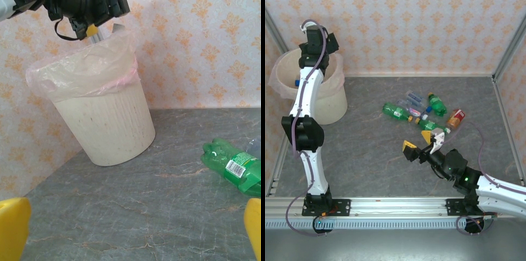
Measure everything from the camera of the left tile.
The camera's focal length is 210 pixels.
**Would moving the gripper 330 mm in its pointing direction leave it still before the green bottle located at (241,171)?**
No

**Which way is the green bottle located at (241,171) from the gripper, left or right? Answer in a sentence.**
The answer is right.

